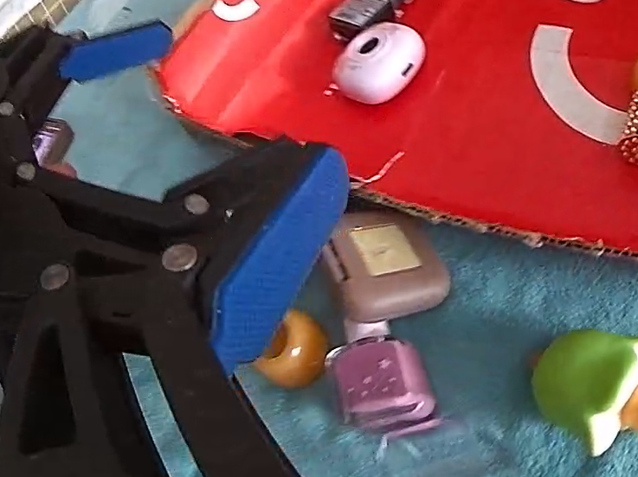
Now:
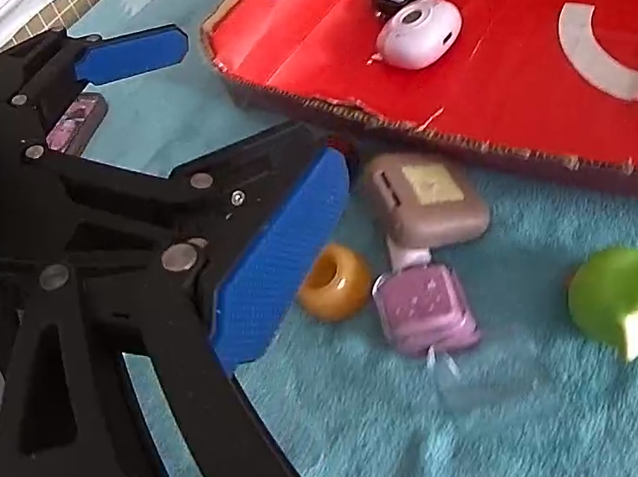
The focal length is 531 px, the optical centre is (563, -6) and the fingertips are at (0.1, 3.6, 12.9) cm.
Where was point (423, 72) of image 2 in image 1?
[382, 107]
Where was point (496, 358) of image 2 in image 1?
[457, 439]
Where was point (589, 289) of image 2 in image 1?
[555, 379]
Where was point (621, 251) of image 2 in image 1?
[592, 334]
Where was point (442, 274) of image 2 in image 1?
[397, 351]
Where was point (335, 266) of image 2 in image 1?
[289, 335]
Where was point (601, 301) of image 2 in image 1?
[566, 396]
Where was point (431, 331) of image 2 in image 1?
[386, 412]
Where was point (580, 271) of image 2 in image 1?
[546, 353]
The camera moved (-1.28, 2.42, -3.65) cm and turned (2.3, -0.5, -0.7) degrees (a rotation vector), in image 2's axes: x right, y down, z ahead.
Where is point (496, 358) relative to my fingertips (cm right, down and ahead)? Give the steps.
Match in image 1: (457, 439)
Lens distortion: too large to triangulate
Depth by eye ≈ 16.8 cm
Right of the camera ≈ -2.6 cm
Down from the camera ≈ 14.0 cm
From the fingertips = (right, down, depth) − fingertips = (-2.6, 14.0, 16.8) − (0.1, 3.6, 12.9) = (-2.7, 10.4, 3.9) cm
Between the fingers? no
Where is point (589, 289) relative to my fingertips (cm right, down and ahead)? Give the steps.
Match in image 1: (555, 379)
Lens distortion: too large to triangulate
Depth by eye ≈ 16.8 cm
Right of the camera ≈ 0.9 cm
Down from the camera ≈ 10.5 cm
From the fingertips = (right, down, depth) − fingertips = (0.9, 10.5, 16.8) − (0.1, 3.6, 12.9) = (0.8, 6.9, 3.9) cm
Between the fingers? no
